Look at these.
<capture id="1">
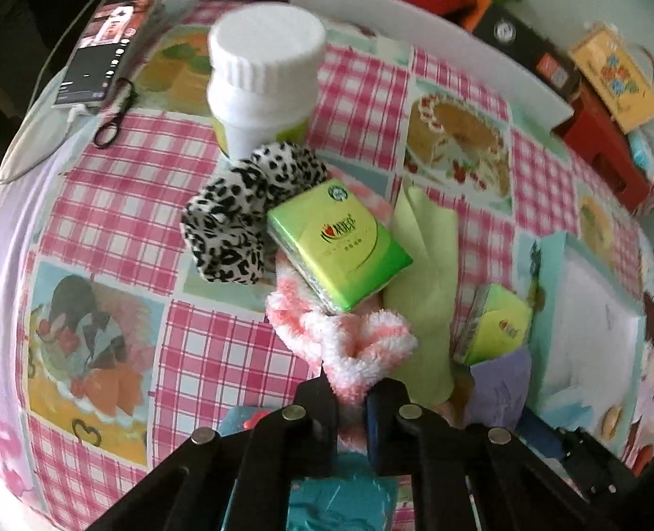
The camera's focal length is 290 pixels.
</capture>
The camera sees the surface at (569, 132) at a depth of 31 cm.
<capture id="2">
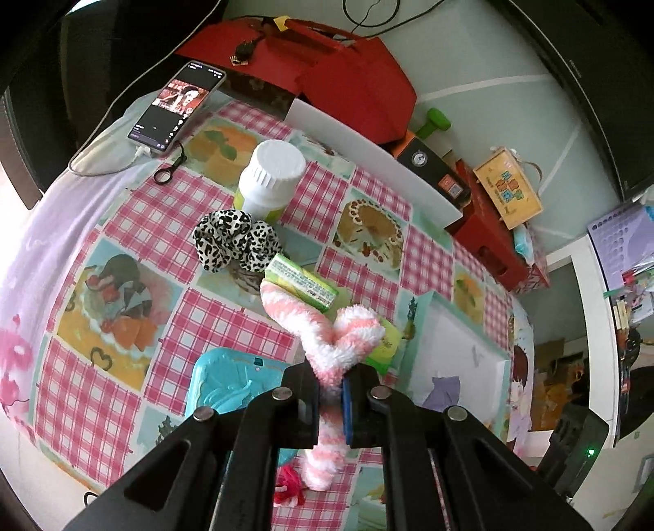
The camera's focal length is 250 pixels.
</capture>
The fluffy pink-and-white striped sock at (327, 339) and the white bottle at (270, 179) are 16 cm apart.
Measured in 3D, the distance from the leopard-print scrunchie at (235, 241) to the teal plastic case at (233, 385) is 14 cm.
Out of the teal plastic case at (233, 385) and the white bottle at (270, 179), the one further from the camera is the white bottle.
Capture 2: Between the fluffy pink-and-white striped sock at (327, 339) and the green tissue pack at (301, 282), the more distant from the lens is the green tissue pack.
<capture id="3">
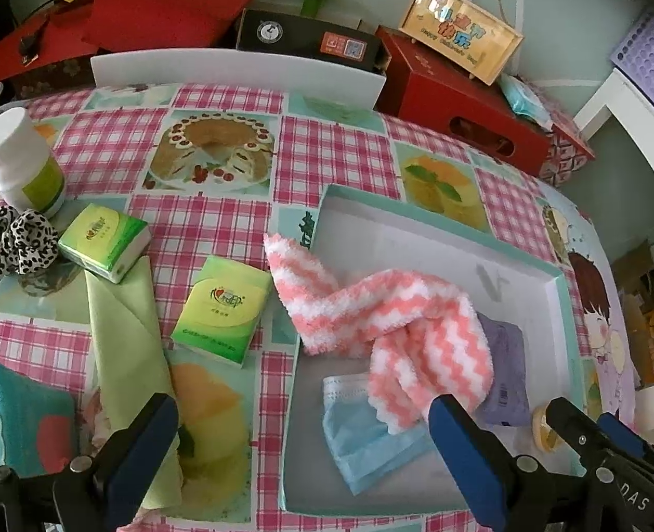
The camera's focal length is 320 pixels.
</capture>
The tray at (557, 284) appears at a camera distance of 31 cm.
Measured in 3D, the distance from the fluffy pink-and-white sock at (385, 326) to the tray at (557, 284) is 26 cm.
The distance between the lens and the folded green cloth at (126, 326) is 17 cm.
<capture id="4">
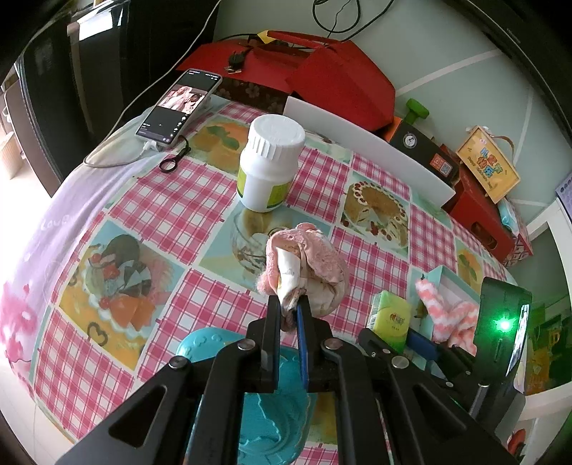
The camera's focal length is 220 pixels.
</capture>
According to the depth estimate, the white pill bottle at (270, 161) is 18 cm from the camera.
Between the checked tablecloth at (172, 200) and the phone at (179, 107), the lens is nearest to the checked tablecloth.
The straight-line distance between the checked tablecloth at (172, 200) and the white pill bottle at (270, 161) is 13 cm.
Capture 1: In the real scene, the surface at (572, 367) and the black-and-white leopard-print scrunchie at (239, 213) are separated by 33 cm, point to point.
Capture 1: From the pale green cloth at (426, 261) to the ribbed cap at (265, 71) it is 13 cm.
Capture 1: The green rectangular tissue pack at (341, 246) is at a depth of 14 cm.
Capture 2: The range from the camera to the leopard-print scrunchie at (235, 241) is 23 cm.
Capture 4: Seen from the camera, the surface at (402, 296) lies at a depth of 25 cm.
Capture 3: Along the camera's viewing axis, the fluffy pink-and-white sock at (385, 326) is 19 cm out.
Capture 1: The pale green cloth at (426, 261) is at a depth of 16 cm.
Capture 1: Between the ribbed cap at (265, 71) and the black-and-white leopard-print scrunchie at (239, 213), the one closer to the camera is the ribbed cap.
